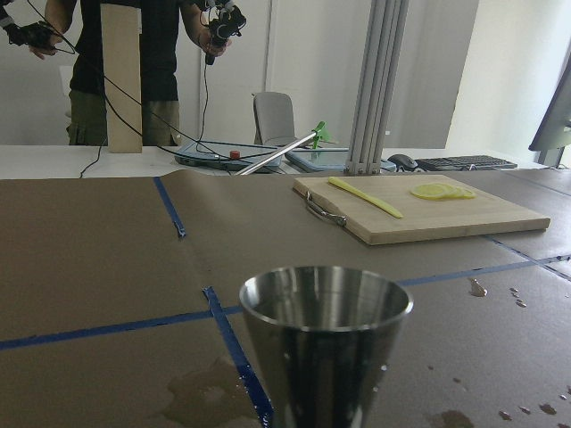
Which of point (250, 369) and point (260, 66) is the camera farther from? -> point (260, 66)
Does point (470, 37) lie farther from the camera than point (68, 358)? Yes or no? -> yes
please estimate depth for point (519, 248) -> 548 millimeters
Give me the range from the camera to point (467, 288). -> 432 millimeters
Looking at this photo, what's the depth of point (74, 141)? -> 1547 millimeters
